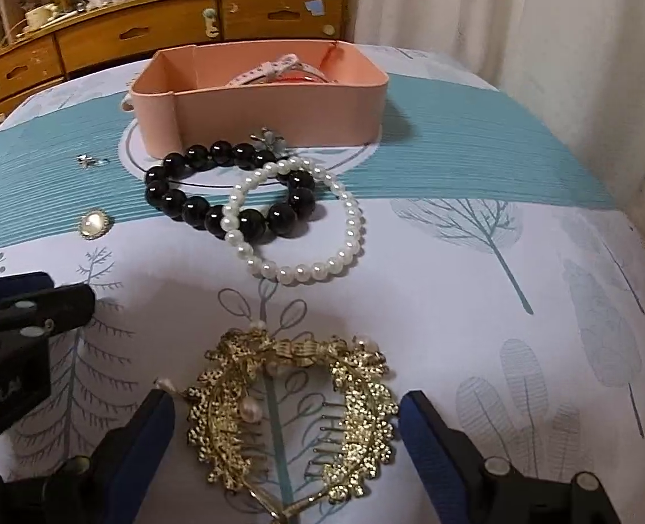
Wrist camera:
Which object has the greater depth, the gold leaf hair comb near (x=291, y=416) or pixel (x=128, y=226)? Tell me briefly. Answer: It's pixel (x=128, y=226).
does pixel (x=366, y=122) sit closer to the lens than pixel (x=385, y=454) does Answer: no
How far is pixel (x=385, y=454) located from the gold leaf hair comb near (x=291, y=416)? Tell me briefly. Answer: They're about 36 mm apart.
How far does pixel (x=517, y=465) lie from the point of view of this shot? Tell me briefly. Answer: 105 mm.
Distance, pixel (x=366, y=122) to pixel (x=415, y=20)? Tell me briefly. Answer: About 552 mm.
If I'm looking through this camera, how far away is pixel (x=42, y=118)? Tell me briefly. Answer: Somewhere near 278 mm.
